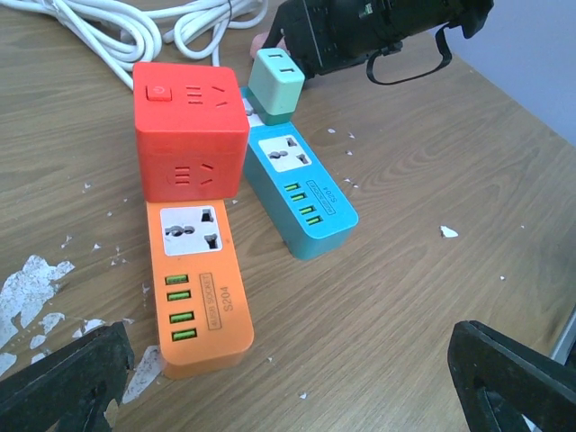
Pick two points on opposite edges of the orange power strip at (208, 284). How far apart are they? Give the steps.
Real span ≈ 4.7 cm
Edges: (155, 291), (241, 281)
Apparent span = √((241 − 155)² + (291 − 281)²) = 87 px
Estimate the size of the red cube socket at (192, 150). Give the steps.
Real span ≈ 8.1 cm
Edges: (189, 64), (195, 200)
Apparent span = √((195 − 189)² + (200 − 64)²) = 136 px
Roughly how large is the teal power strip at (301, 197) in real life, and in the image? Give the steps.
Real span ≈ 12.9 cm
Edges: (251, 113), (333, 249)
Apparent span = √((333 − 251)² + (249 − 113)²) = 159 px
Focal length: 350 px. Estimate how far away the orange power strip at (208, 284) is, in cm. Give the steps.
Depth = focal length × real span ÷ apparent span = 350 × 4.7 ÷ 87 = 18.9 cm
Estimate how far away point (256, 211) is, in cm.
27.7
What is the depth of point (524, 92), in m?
0.542
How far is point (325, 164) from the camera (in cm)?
32.9
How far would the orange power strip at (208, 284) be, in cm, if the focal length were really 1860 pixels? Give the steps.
Depth = focal length × real span ÷ apparent span = 1860 × 4.7 ÷ 87 = 100.5 cm
